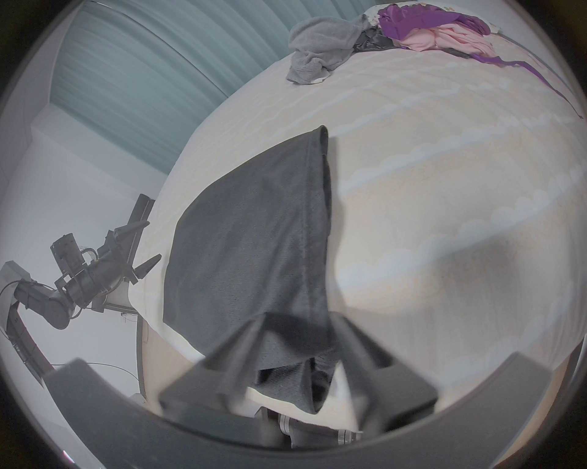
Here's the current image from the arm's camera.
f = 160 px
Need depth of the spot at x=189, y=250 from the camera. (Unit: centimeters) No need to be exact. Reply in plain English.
The spot at x=189, y=250 sits 25cm from the camera.
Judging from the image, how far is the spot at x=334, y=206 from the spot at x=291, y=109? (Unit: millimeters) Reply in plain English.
The spot at x=334, y=206 and the spot at x=291, y=109 sit about 230mm from each other.
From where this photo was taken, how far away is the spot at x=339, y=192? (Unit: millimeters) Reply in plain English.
Looking through the camera, the spot at x=339, y=192 is about 131mm away.
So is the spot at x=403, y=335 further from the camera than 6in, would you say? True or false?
false
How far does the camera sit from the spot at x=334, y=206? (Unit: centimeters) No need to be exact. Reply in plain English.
The spot at x=334, y=206 is at a depth of 13cm.
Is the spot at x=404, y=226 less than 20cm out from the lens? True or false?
true
